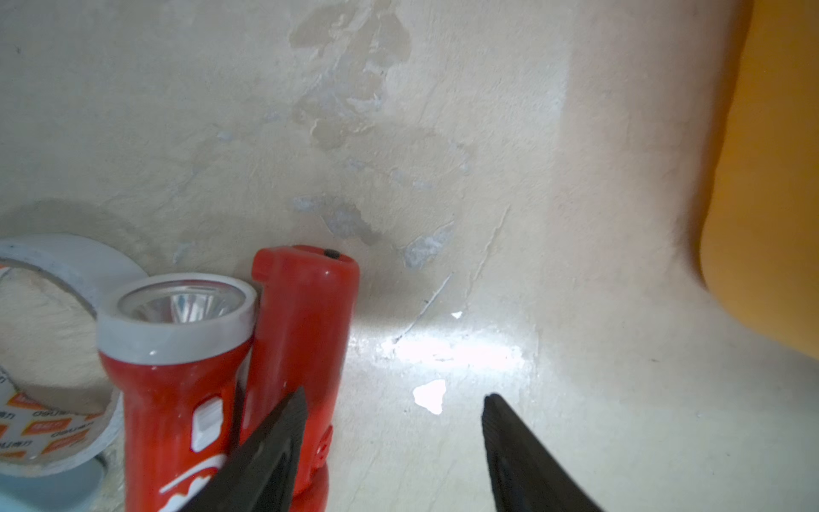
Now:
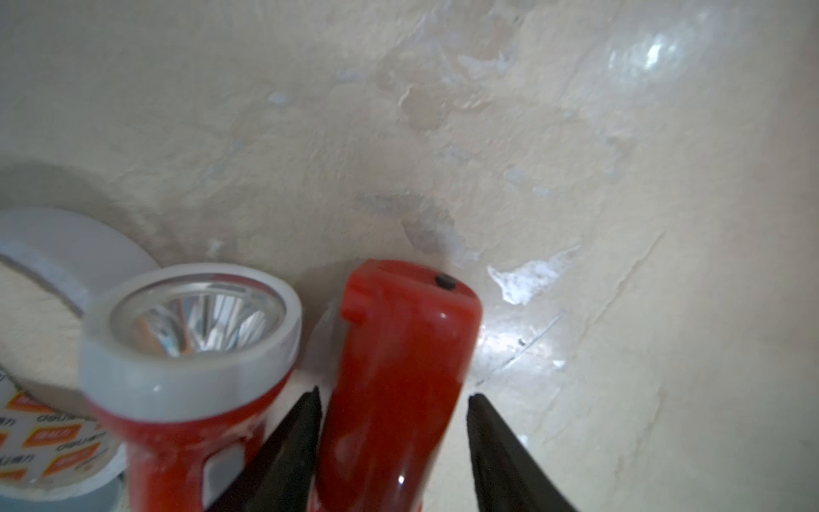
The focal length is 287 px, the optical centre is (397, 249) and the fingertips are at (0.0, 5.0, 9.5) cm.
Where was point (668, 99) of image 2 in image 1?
[491, 116]
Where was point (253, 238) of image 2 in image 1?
[211, 238]
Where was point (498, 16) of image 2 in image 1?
[370, 71]
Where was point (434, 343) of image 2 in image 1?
[323, 293]
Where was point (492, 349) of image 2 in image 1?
[405, 308]
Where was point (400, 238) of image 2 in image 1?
[322, 228]
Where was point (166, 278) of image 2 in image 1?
[156, 283]
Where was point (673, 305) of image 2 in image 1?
[529, 259]
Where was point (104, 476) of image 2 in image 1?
[95, 447]
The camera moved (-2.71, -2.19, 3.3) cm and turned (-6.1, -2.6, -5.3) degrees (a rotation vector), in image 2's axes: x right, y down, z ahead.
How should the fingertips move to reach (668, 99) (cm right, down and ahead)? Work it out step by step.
Match in image 1: (491, 116)
Lens distortion: small
With the camera's turn undone = (491, 116) rotated by (6.1, 2.6, 5.3) degrees = (526, 85)
Shift in x = 526 - 668 = -142 px
Pixels from centre = 526 - 397 = 129 px
Depth = (focal length × move right - pixels from centre × move ahead) / shift = (287 × (-2.71) - 129 × 3.3) / (-142) = (-777.77 - 425.7) / (-142) = -1203.47 / (-142) = 8.5 cm
Right of the camera ≈ 8.0 cm
Down from the camera ≈ -4.1 cm
From the fingertips = (right, down, depth) - fingertips = (8.0, -4.1, 8.5) - (0.0, 5.0, 9.5) = (8.0, -9.1, -1.0) cm
Between the fingers? no
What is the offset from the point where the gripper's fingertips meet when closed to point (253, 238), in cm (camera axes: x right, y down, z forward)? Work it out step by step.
Match in image 1: (211, 238)
Lens distortion: small
With the camera's turn undone = (211, 238) rotated by (6.1, 2.6, 5.3) degrees = (230, 192)
Shift in y = 192 - 238 = -46 px
Pixels from centre = 192 - 249 = -57 px
Depth = (focal length × move down - pixels from centre × move ahead) / shift = (287 × (-2.19) - (-57) × 3.3) / (-46) = (-628.53 - (-188.1)) / (-46) = -440.43 / (-46) = 9.6 cm
Right of the camera = (x - centre x) × depth / focal length = (253 - 397) × 9.6 / 287 = -4.8 cm
Down from the camera = (y - centre y) × depth / focal length = (238 - 249) × 9.6 / 287 = -0.4 cm
From the fingertips = (right, down, depth) - fingertips = (-4.8, -0.4, 9.6) - (0.0, 5.0, 9.5) = (-4.8, -5.4, 0.1) cm
Between the fingers? no
